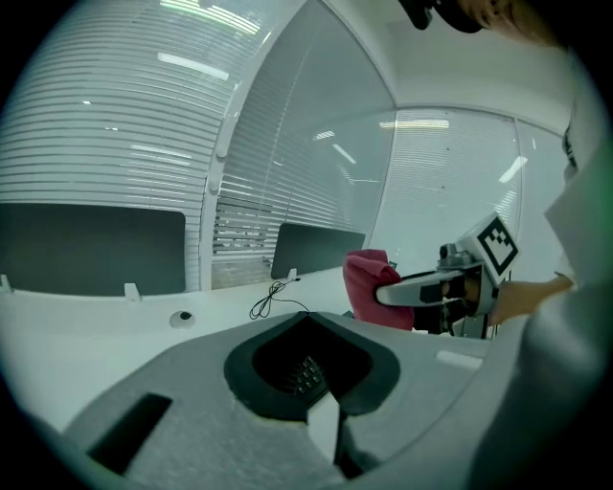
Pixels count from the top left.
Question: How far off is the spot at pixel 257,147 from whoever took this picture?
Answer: The spot at pixel 257,147 sits about 0.416m away.

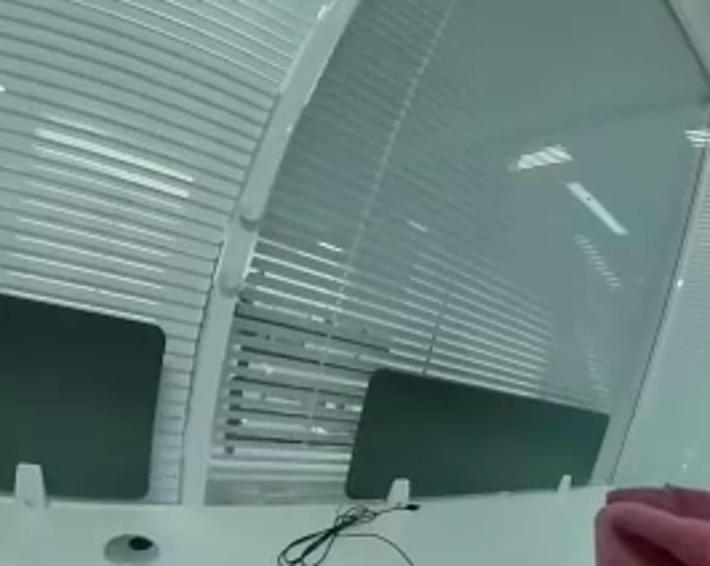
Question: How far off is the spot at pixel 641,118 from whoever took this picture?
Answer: The spot at pixel 641,118 sits about 1.009m away.

